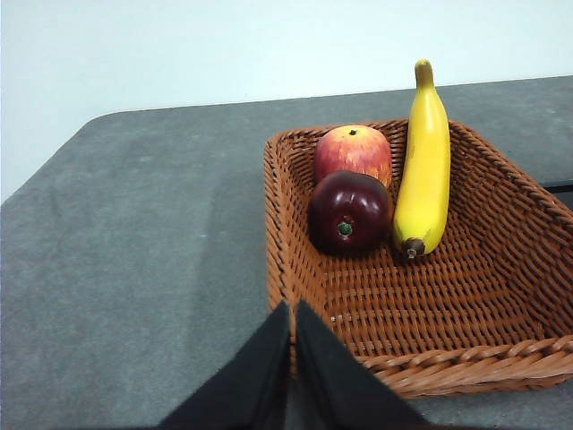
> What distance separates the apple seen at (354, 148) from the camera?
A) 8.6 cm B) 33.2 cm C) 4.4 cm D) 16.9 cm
B
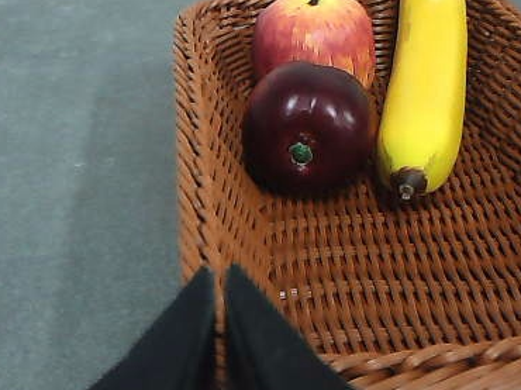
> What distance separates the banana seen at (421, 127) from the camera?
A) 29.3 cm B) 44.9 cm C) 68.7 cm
A
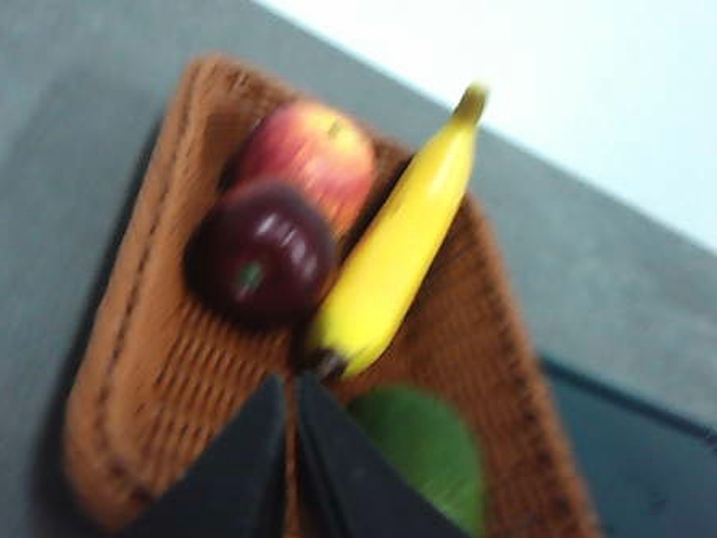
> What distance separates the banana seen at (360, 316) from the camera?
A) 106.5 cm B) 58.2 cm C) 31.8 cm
C
